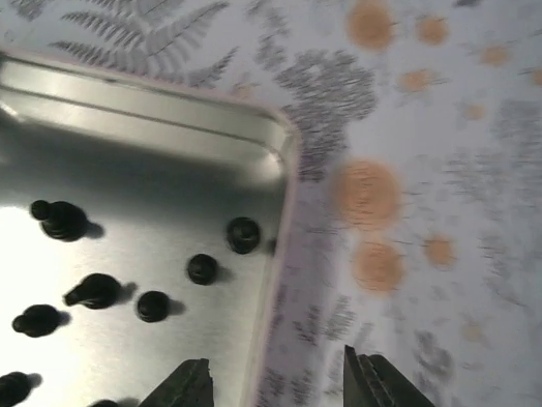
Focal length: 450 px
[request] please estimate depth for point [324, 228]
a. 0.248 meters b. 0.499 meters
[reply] a
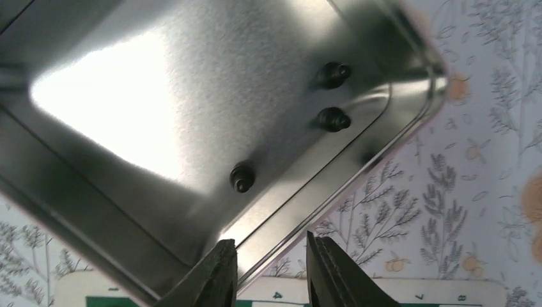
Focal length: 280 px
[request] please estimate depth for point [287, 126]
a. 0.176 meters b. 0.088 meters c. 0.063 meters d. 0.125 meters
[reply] a
